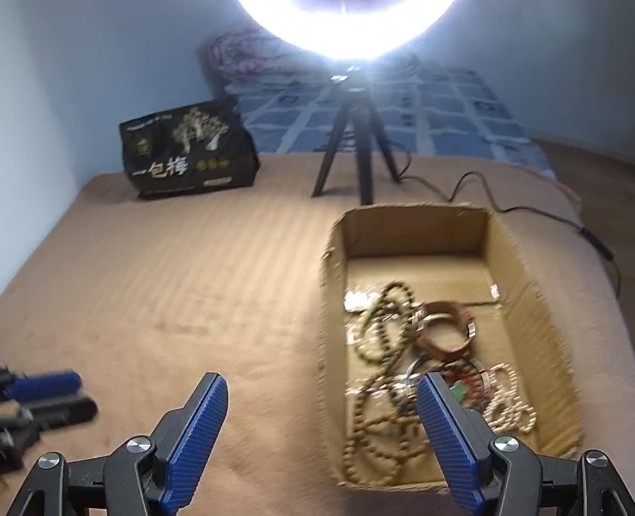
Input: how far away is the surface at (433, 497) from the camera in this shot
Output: Approximately 18.5 centimeters.
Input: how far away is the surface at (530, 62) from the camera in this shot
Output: Approximately 115.8 centimeters.
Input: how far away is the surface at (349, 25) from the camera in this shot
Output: Approximately 29.8 centimeters.
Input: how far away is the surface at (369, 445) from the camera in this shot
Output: Approximately 20.7 centimeters.
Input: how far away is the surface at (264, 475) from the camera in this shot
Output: Approximately 21.4 centimeters.
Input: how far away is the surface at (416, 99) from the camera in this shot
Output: Approximately 85.5 centimeters.
